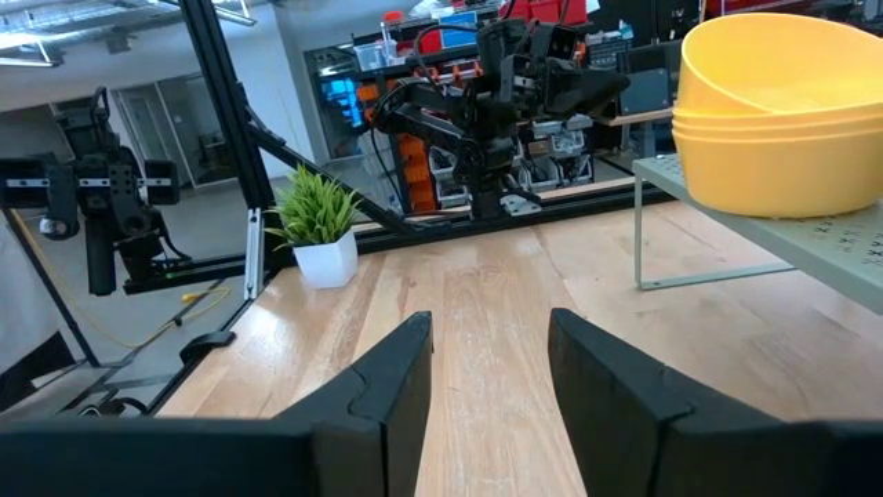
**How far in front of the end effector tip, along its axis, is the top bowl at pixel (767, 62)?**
207 millimetres

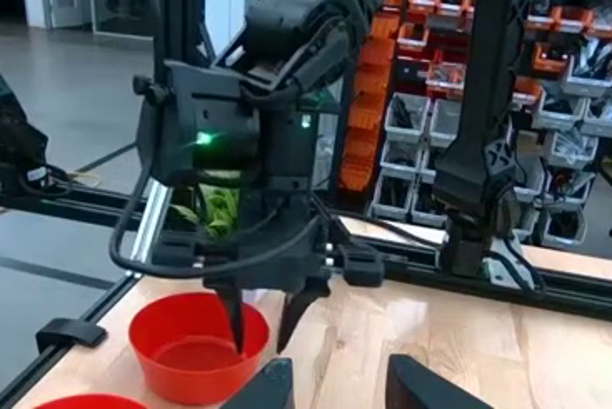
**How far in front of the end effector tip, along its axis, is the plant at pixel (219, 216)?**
410 millimetres

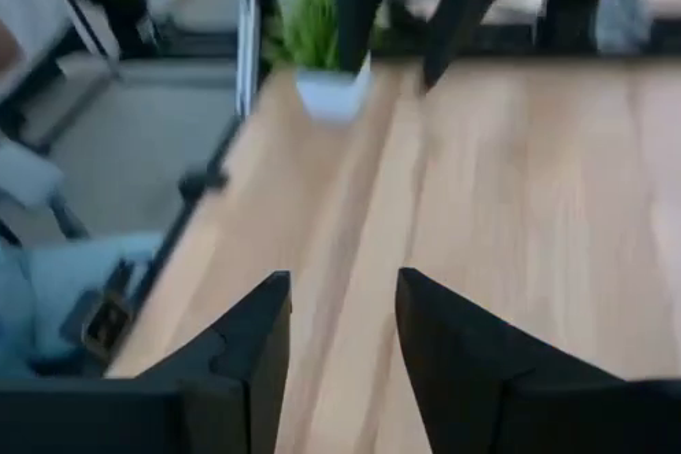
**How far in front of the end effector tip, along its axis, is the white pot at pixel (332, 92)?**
398 millimetres

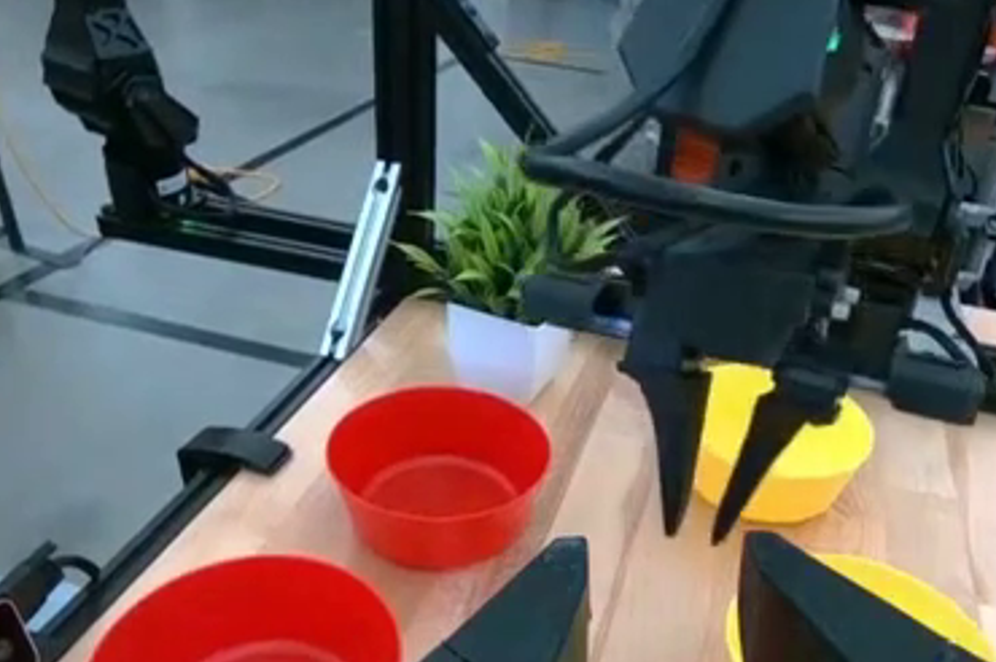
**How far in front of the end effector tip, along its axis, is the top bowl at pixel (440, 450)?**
387 millimetres

